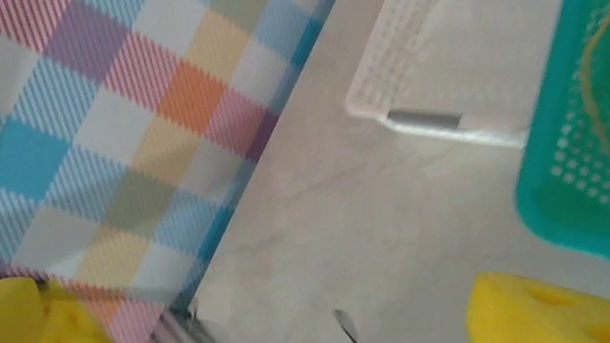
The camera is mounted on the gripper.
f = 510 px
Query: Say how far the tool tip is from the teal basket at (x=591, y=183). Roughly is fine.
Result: About 366mm.
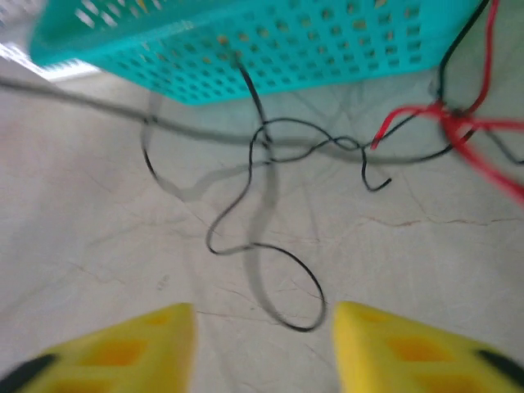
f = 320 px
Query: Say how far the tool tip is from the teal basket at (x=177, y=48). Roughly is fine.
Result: About 141mm.
